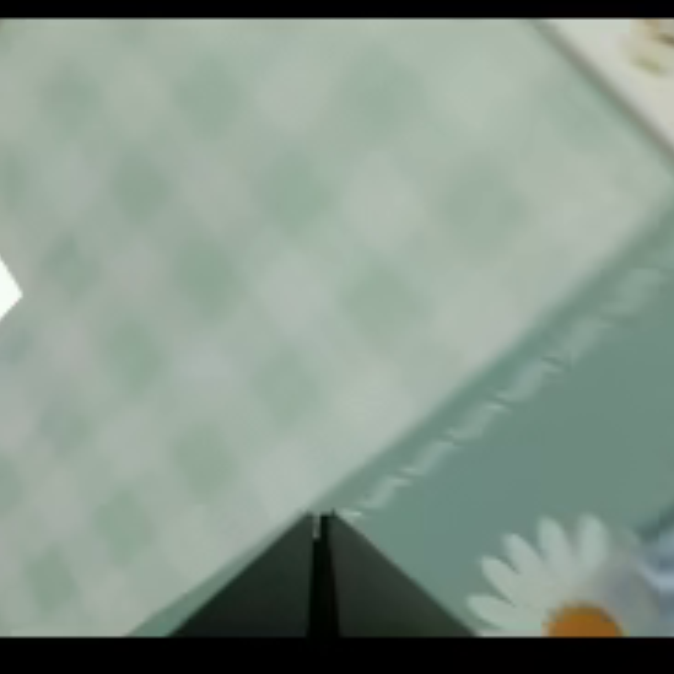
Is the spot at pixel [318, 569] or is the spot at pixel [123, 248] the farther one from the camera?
the spot at pixel [123, 248]
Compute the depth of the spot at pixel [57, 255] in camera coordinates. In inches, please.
22.6 in
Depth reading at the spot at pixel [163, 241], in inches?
21.3 in
